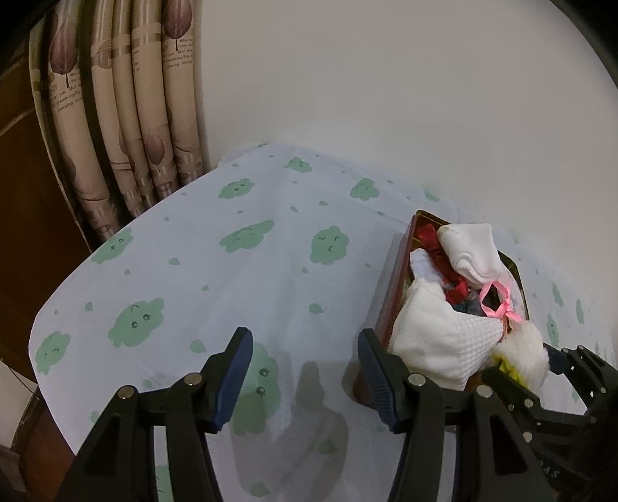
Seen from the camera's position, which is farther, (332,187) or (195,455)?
(332,187)

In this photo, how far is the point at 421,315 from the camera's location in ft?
0.459

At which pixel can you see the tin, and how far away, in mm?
[399,272], 215 mm

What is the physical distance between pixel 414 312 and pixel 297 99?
46.5cm

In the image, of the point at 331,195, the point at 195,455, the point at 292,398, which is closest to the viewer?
the point at 195,455

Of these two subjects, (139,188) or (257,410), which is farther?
(139,188)

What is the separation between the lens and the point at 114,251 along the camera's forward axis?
22.6 cm

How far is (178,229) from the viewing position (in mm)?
271

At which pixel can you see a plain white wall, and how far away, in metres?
(387, 76), 0.326 metres

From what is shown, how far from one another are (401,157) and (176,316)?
0.439 m

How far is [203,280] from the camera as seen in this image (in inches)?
8.76

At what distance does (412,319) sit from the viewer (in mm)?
142

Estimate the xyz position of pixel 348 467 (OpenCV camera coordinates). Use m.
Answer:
(0.029, 0.152, 0.117)

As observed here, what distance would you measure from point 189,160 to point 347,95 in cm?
46.5

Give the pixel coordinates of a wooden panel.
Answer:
[23, 233]

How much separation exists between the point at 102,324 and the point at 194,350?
107mm

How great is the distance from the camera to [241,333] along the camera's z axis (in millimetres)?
105

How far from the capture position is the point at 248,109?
1.607ft

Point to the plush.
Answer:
(524, 350)

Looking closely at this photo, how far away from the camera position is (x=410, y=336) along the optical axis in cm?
13.9

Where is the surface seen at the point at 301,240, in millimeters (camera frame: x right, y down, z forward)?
(-9, -12, 285)
